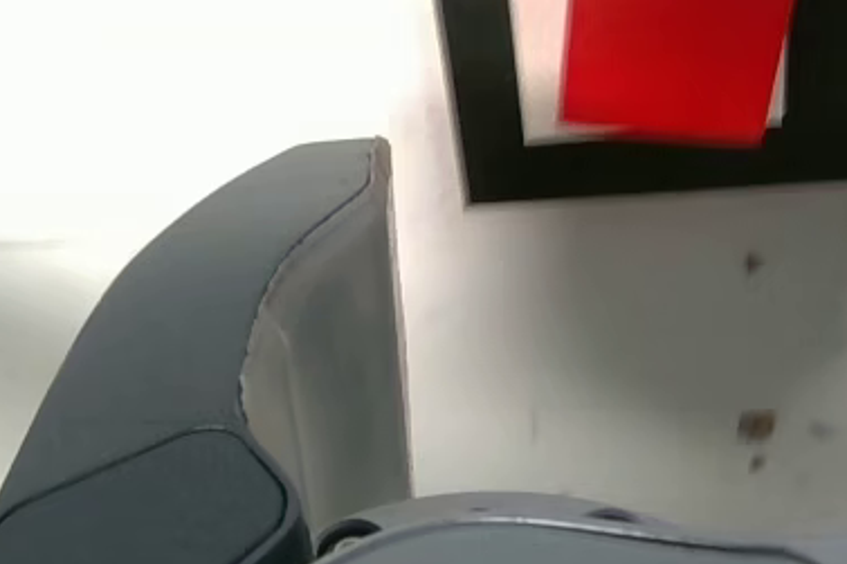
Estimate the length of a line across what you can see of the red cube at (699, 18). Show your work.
Actual span ~ 4.0 cm
Edge pixels: (568, 7), (790, 26)
Span in the image = sqrt((790 - 568)**2 + (26 - 7)**2) = 223 px
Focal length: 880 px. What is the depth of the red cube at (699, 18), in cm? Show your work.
Depth = focal length * actual span / span in the image = 880 * 4.0 / 223 = 15.8 cm
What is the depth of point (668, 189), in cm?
22.3
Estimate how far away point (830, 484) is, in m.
0.258
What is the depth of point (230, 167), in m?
0.246
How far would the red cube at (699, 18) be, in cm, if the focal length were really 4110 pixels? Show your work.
Depth = focal length * actual span / span in the image = 4110 * 4.0 / 223 = 73.7 cm
